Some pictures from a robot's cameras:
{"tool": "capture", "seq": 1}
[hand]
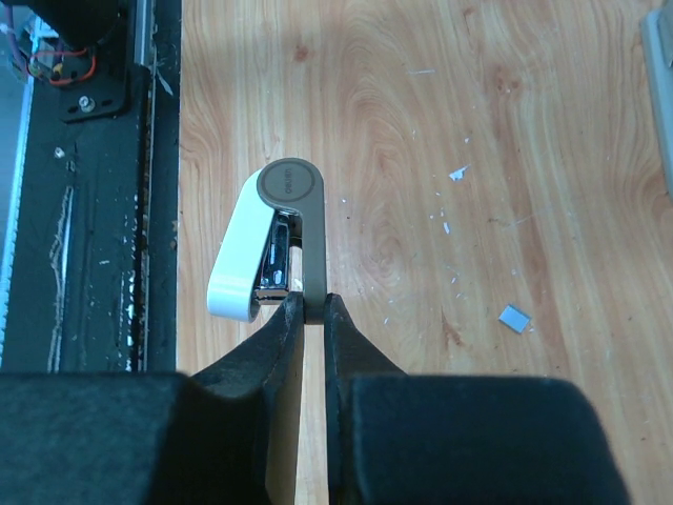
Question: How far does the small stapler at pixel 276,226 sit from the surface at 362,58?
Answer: 24.6 centimetres

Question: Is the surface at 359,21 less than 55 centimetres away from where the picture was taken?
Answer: yes

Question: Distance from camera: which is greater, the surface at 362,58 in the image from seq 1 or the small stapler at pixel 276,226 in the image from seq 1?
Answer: the surface at 362,58 in the image from seq 1

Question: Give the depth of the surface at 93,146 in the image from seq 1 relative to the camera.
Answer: 36.8 centimetres

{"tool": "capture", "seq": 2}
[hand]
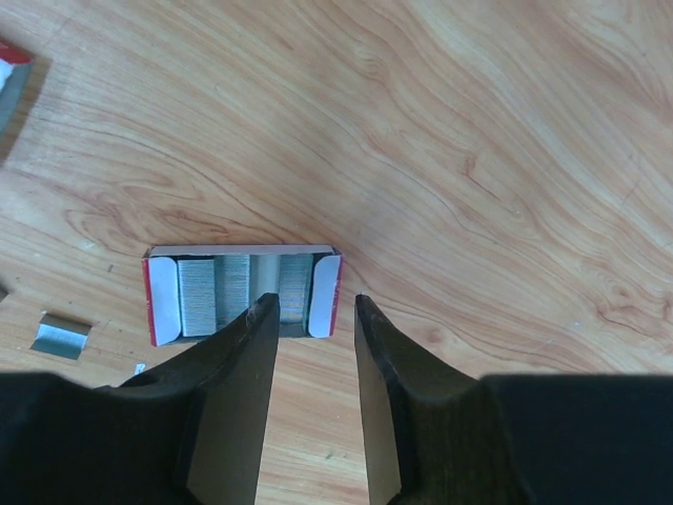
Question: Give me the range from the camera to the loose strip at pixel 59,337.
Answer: 15.3 centimetres

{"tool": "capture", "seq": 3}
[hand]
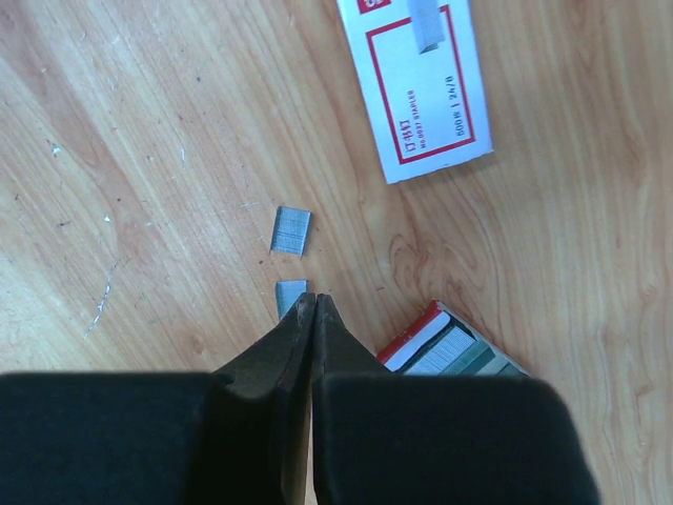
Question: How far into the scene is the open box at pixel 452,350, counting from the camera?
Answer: 17.4 centimetres

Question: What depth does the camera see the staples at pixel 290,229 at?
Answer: 16.0 centimetres

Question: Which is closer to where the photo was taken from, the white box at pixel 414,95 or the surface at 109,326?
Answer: the white box at pixel 414,95

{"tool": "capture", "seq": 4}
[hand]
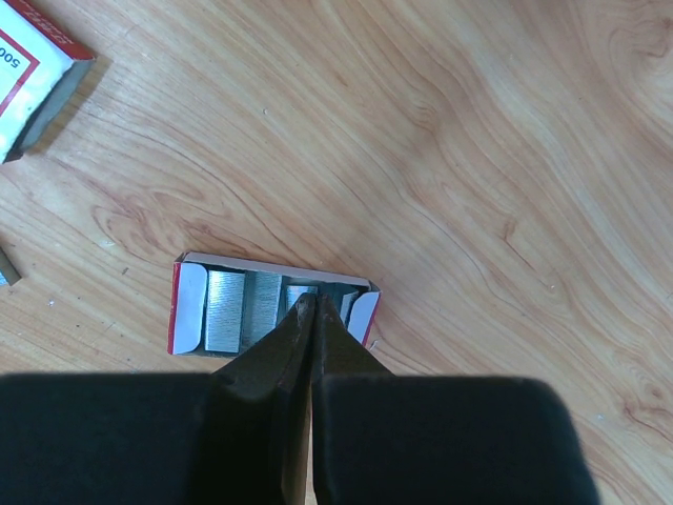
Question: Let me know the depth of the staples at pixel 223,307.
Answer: 14.6 centimetres

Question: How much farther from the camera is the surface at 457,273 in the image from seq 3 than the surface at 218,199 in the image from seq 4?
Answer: 3.1 centimetres

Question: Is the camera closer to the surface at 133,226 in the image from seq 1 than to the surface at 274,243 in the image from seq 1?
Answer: no

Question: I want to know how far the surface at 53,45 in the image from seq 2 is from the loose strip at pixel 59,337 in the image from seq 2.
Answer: 10.2 centimetres

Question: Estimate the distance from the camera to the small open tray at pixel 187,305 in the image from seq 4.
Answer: 14.3 centimetres

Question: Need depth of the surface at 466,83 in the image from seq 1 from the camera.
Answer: 31.8 centimetres

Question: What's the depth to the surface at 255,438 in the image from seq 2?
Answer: 10.6 centimetres

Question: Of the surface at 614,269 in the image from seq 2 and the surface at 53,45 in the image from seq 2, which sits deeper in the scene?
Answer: the surface at 614,269 in the image from seq 2

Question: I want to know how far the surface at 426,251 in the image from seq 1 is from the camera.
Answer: 29.3 centimetres

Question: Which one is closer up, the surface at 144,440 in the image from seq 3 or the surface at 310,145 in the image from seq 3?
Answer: the surface at 144,440 in the image from seq 3

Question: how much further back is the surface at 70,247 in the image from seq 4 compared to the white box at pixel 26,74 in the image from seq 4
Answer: 3.3 centimetres

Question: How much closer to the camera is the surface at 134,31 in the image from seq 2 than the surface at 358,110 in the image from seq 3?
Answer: 2.7 centimetres

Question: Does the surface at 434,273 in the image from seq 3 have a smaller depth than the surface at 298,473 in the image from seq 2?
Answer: yes

